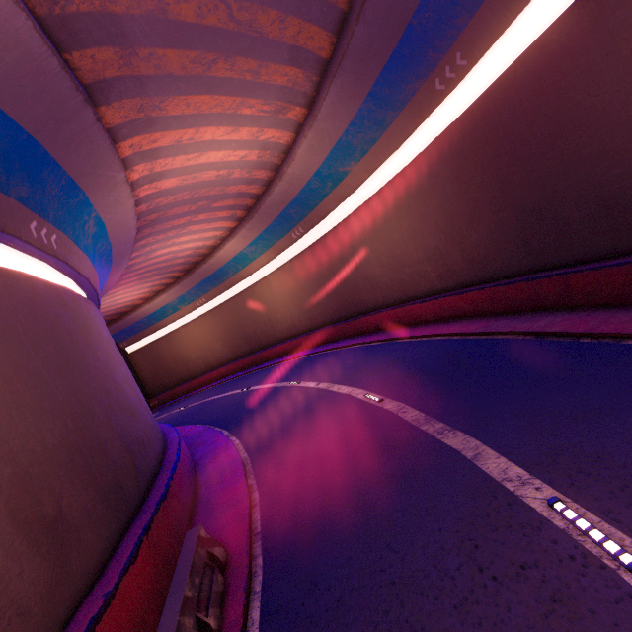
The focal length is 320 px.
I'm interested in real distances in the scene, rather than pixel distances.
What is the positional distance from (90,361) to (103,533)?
459cm

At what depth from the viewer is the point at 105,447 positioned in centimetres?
743

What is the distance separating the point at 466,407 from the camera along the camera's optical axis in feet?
26.1

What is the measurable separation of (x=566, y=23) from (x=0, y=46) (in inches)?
480

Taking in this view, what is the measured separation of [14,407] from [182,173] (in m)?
12.5

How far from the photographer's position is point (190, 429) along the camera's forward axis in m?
19.3

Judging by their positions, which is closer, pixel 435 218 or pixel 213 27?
pixel 213 27

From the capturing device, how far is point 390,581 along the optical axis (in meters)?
4.57

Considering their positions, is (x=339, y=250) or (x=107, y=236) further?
(x=339, y=250)

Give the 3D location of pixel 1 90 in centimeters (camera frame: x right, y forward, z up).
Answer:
(-622, 625, 446)

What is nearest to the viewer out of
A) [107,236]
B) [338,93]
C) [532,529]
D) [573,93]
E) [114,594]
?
[532,529]

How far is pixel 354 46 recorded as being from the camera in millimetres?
10398

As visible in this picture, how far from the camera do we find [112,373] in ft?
32.8

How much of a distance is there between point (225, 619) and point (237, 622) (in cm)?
29

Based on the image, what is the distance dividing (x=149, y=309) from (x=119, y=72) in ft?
99.2

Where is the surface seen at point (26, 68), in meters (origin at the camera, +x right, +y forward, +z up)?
(-5.81, 6.34, 4.96)

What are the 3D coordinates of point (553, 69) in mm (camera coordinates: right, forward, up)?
(6288, 8367, 6524)

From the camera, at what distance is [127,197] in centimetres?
1267

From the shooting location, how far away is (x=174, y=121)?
37.4 feet

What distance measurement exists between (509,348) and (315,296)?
17132mm

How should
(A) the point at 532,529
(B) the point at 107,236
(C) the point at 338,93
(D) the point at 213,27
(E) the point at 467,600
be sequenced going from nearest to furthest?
(E) the point at 467,600 → (A) the point at 532,529 → (D) the point at 213,27 → (C) the point at 338,93 → (B) the point at 107,236

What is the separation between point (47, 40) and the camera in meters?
6.38

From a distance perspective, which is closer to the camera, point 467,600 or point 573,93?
point 467,600
